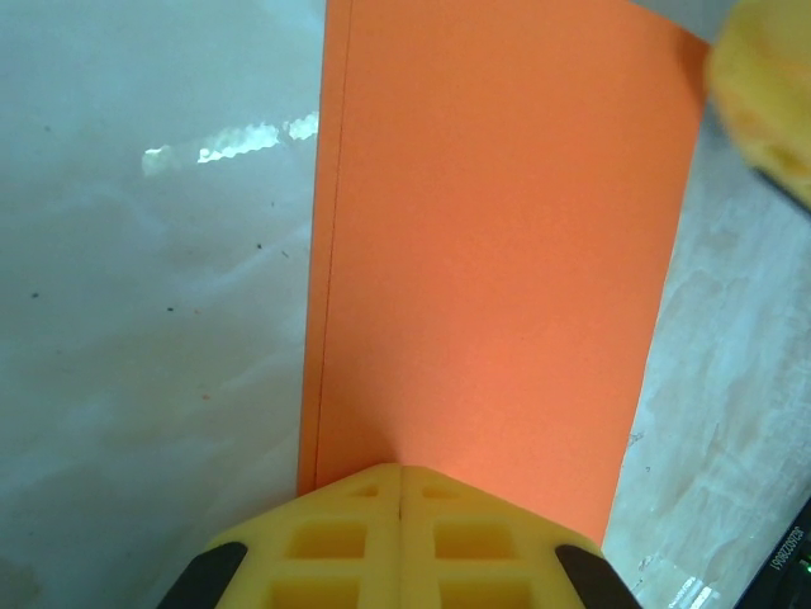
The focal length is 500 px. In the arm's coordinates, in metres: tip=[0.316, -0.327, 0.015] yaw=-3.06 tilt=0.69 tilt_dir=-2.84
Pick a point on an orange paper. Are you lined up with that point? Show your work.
Orange paper: at (504, 146)
Going straight down, the gripper lands at: (397, 487)
Offset right in the image ≈ 0.023 m
Offset up in the image ≈ 0.061 m
Image right, in the arm's axes = (cos(yaw), sin(yaw)) = (cos(-3.06), sin(-3.06)) = (-0.997, -0.082)
Image up, in the arm's axes = (-sin(yaw), cos(yaw)) = (0.082, -0.997)
Move = offset right × image right + offset up × image up = 0.023 × (-0.997, -0.082) + 0.061 × (0.082, -0.997) = (-0.018, -0.063) m
Target = tip + move = (0.316, -0.327) + (-0.018, -0.063) = (0.298, -0.390) m
Distance to move = √((-0.018)² + (-0.063)²) = 0.066 m
Lined up (within 0.02 m)? 0.066 ≥ 0.02, so no
